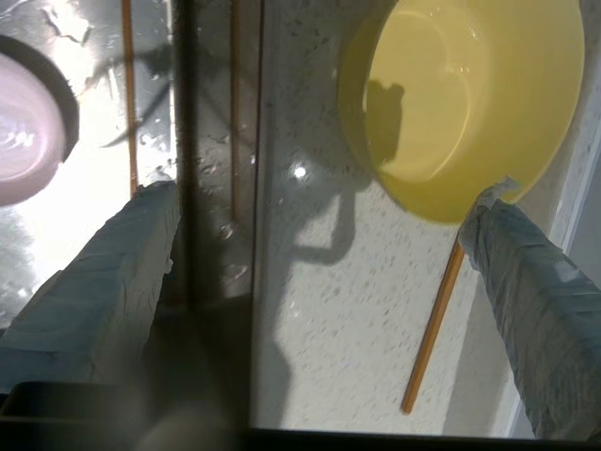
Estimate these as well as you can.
<question>Calculate the distance from the table at pixel 335,312 to the point at 137,54. A rough figure will do.</question>
<answer>28cm</answer>
<question>50cm — is the table at pixel 335,312 closer than that to the camera?</question>
<answer>yep</answer>
<question>What depth does the camera see the point at 105,39 at? A rough figure will do.</question>
<answer>34cm</answer>
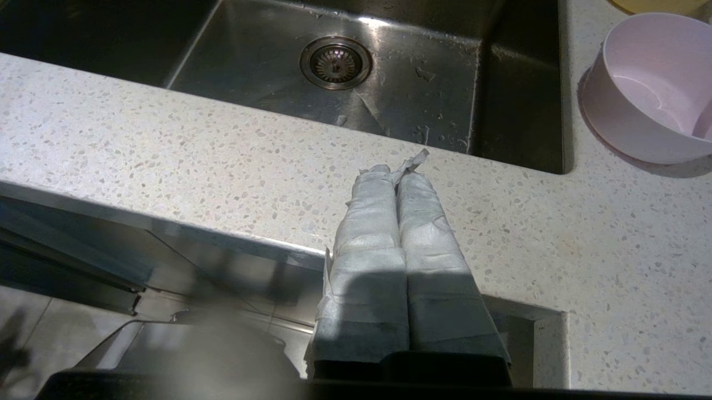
<question>Calculate the distance from the pale pink bowl at pixel 648,88 to the sink at pixel 389,71. A rough figure will do.</question>
<answer>38cm</answer>
<question>100cm — is the sink at pixel 389,71 closer than that to the camera?</question>
<answer>yep</answer>
<question>What depth does the camera see the pale pink bowl at pixel 648,88 at? A rough figure will do.</question>
<answer>29cm</answer>
